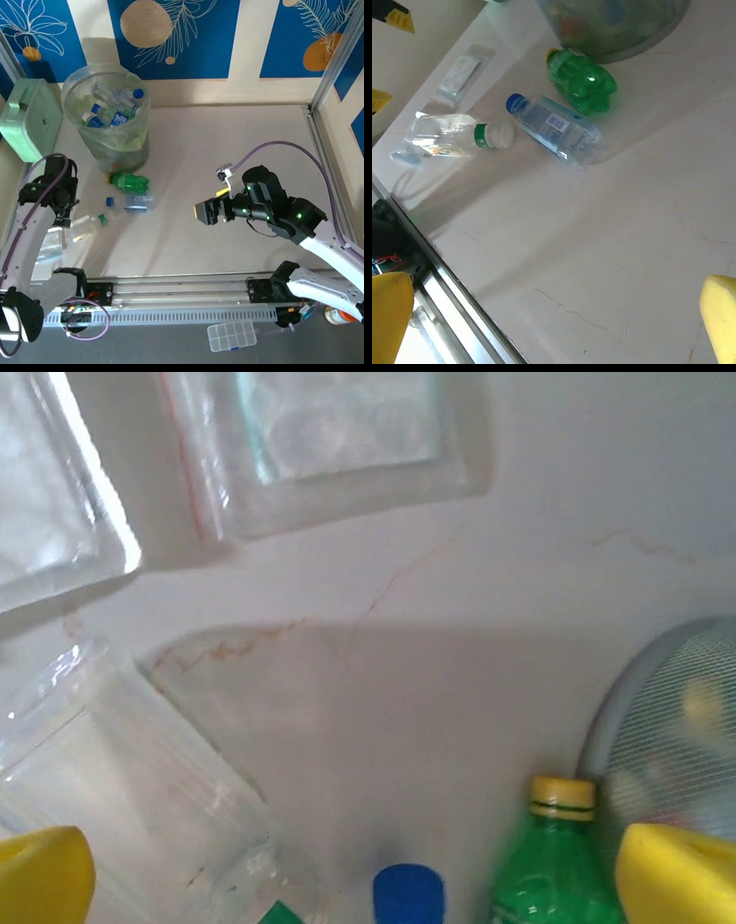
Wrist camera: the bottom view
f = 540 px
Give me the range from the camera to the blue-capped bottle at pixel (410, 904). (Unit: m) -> about 0.228 m
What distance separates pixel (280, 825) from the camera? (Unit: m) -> about 0.242 m
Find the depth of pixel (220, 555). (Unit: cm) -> about 21.9 cm
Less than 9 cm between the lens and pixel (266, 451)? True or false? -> false
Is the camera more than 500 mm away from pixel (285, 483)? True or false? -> false
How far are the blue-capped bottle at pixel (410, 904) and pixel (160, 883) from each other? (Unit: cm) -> about 10.3 cm
